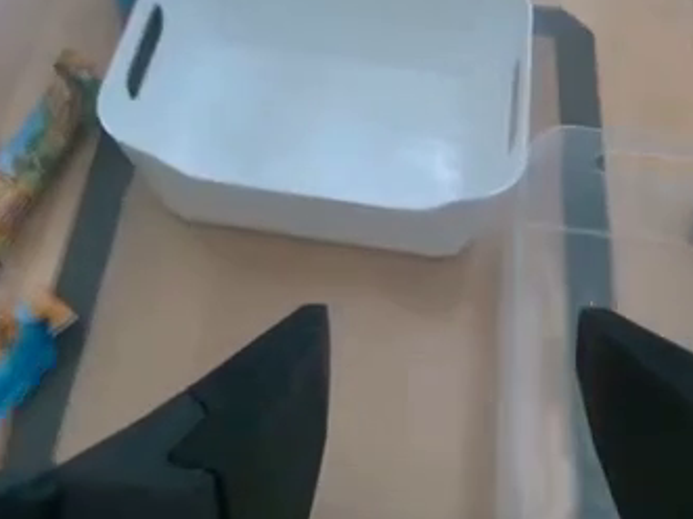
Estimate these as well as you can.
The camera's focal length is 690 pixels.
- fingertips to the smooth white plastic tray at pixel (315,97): 12.8 in
